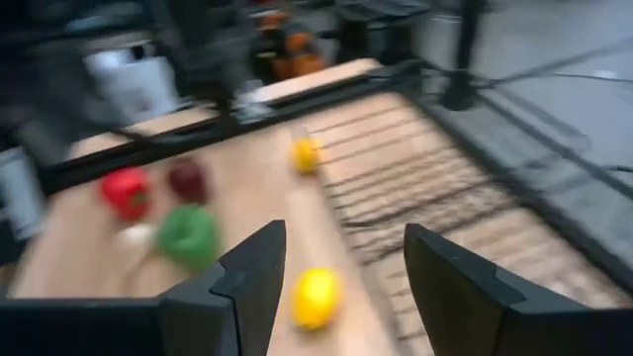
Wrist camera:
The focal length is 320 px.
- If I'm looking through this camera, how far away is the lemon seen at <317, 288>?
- Roughly 34.2 cm.
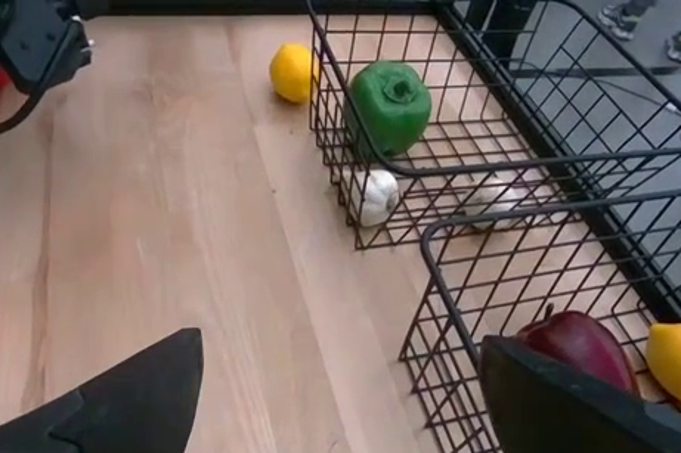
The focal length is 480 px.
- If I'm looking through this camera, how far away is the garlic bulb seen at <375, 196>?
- Roughly 39.8 cm.
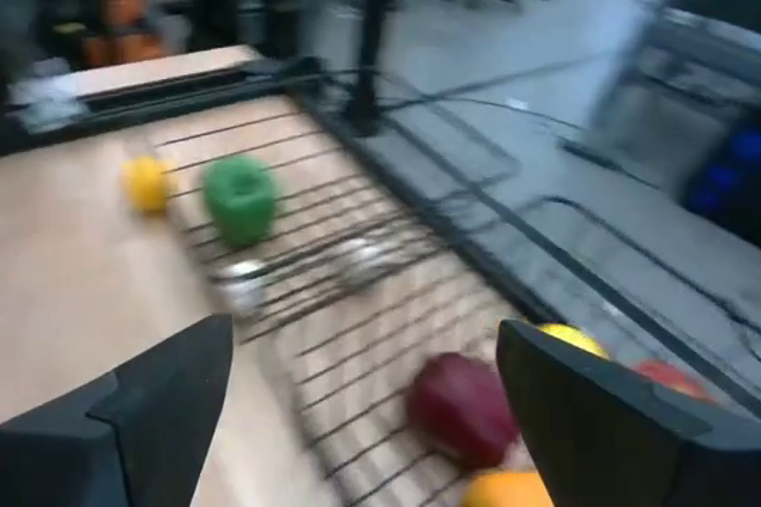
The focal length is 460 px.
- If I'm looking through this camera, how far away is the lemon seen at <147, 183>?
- Roughly 47.0 cm.
